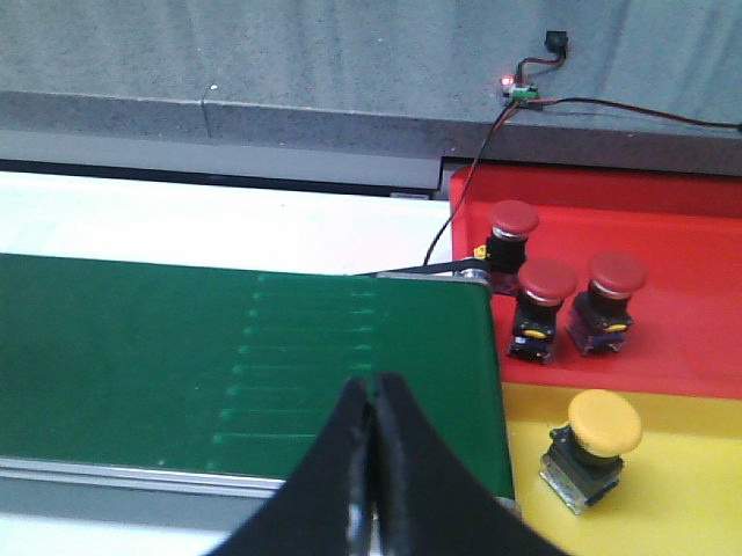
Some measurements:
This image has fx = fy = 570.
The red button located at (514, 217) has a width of 4cm.
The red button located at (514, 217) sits 43cm from the camera.
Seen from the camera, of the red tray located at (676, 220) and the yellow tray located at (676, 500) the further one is the red tray.
